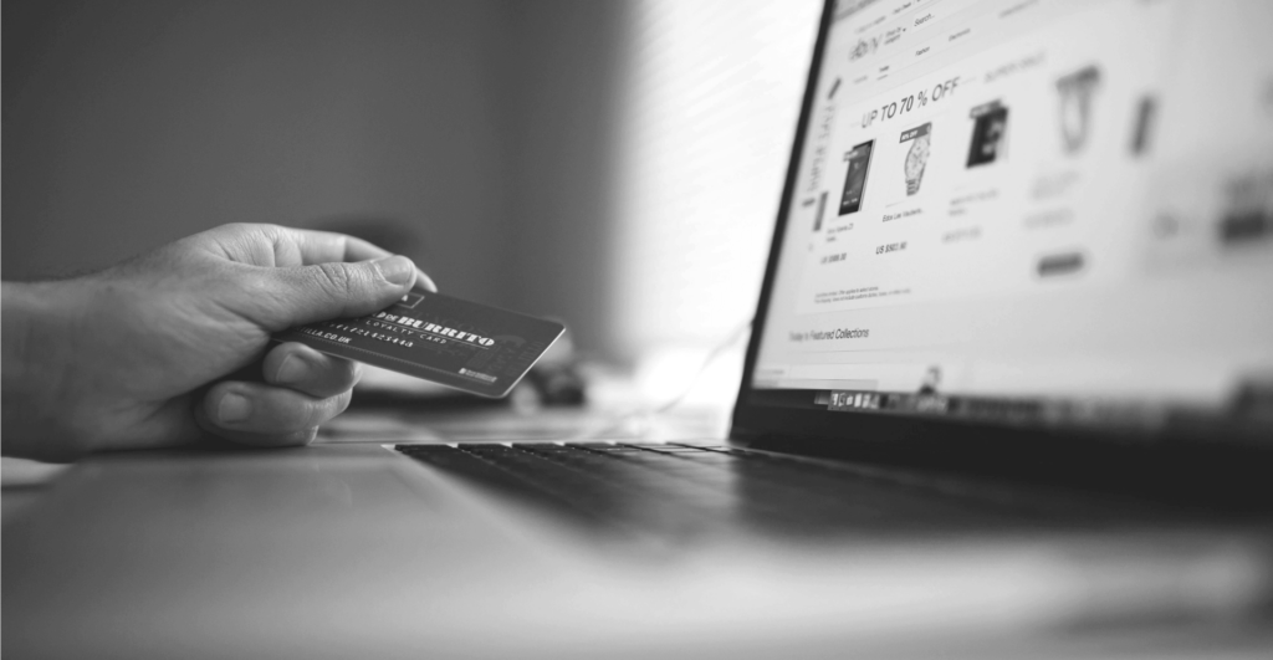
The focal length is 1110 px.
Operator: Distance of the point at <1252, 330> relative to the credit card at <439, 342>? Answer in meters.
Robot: About 0.252 m.
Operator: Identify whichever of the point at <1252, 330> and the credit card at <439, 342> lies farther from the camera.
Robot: The credit card at <439, 342> is more distant.
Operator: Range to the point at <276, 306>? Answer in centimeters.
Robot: Around 39.0 cm.
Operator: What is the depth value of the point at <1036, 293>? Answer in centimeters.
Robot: It's roughly 30.7 cm from the lens.
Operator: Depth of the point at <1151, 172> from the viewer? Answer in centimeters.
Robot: The depth is 28.2 cm.
